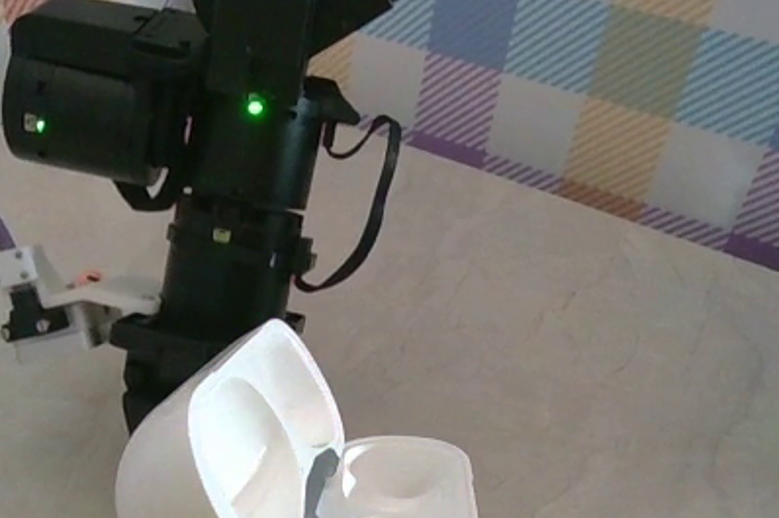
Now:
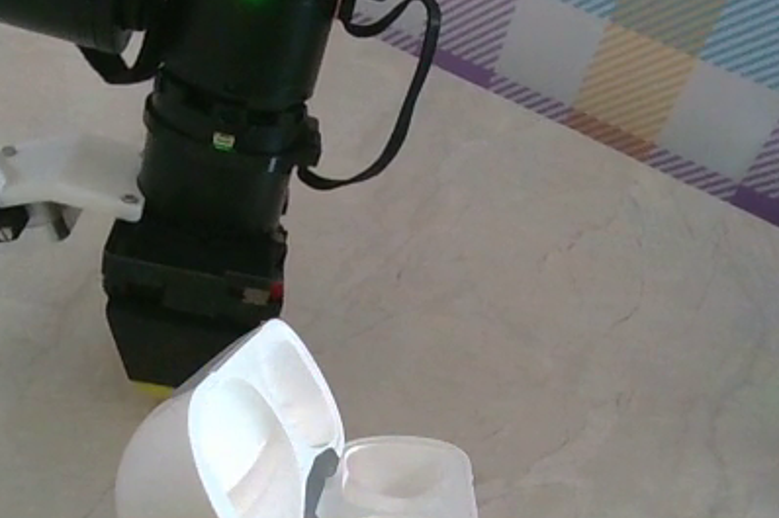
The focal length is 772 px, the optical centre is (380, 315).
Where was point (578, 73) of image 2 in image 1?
[564, 145]
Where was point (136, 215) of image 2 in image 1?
[152, 310]
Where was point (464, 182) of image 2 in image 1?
[461, 257]
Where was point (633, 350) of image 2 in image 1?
[630, 397]
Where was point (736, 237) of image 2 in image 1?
[728, 282]
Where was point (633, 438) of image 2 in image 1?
[634, 479]
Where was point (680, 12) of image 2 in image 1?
[650, 81]
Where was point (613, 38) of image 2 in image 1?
[592, 110]
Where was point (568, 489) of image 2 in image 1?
out of view
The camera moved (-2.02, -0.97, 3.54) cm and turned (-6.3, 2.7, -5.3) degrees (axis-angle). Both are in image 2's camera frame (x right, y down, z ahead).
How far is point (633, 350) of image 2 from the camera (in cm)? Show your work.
In image 1: (630, 397)
Lens distortion: small
Without the rotation = (630, 397) rotated by (6.3, -2.7, 5.3) degrees = (584, 332)
Shift in x = 584 − 633 = -49 px
Pixels from centre = 584 − 380 = 204 px
Depth = (focal length × move right − pixels from centre × move ahead) ÷ shift = (772 × (-2.02) − 204 × 3.54) ÷ (-49) = (-1559.44 − 722.16) ÷ (-49) = -2281.6 ÷ (-49) = 46.6 cm
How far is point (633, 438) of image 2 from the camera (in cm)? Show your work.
In image 1: (634, 479)
Lens distortion: small
Without the rotation = (634, 479) rotated by (6.3, -2.7, 5.3) degrees = (578, 411)
Shift in x = 578 − 633 = -55 px
Pixels from centre = 578 − 380 = 198 px
Depth = (focal length × move right − pixels from centre × move ahead) ÷ shift = (772 × (-2.02) − 198 × 3.54) ÷ (-55) = (-1559.44 − 700.92) ÷ (-55) = -2260.36 ÷ (-55) = 41.1 cm
